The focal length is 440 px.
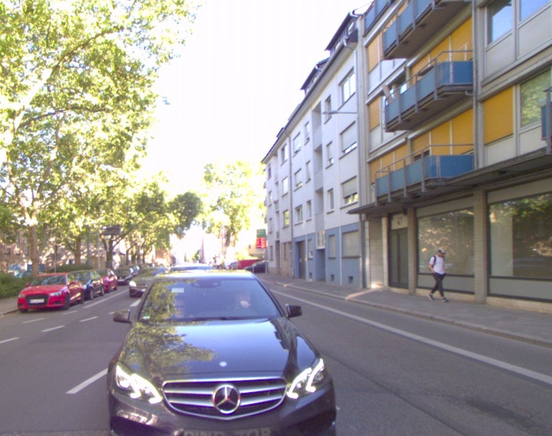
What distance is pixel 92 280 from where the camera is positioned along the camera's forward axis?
2009 centimetres

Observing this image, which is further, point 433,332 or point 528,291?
point 528,291

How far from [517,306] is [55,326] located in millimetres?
12754

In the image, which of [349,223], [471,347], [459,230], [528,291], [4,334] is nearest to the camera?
[471,347]

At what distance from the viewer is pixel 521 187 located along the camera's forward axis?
13171 mm

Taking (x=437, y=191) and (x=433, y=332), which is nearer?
(x=433, y=332)

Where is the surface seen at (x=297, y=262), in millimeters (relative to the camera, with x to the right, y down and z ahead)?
(1384, 3794, 37006)

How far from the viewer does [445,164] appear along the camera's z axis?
1465 cm

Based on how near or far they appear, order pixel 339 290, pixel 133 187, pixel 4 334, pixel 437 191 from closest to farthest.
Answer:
pixel 4 334
pixel 437 191
pixel 339 290
pixel 133 187

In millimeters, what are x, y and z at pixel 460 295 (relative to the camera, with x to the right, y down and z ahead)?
(5703, 2603, 15652)

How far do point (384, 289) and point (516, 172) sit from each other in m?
9.59

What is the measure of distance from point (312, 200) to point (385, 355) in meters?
24.2

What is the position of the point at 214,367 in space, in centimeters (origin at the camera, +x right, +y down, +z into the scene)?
(-50, 117, 331)

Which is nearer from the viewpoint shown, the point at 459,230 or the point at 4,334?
the point at 4,334

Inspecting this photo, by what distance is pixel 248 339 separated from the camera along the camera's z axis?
4.25 metres

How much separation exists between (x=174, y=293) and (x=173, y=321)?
1.69ft

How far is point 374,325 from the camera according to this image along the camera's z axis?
11.9 m

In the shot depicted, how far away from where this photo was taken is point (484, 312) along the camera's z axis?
13.5 meters

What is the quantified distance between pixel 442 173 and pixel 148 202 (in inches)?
1026

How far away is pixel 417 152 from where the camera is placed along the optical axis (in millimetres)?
18536

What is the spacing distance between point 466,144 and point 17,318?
51.8ft

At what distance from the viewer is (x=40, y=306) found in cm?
1415

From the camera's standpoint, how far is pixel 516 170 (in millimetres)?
11939
